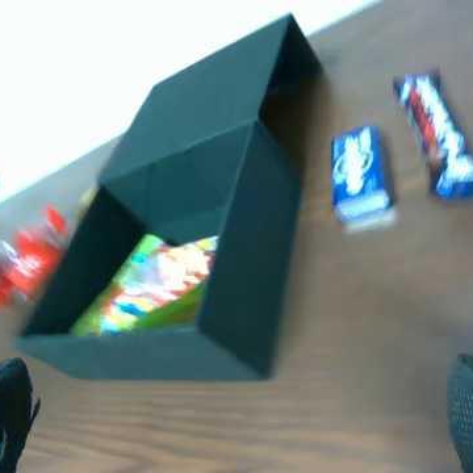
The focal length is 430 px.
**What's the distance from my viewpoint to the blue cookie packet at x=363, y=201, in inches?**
That's 12.1 in.

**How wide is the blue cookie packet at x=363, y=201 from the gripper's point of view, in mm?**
38 mm, roughly.

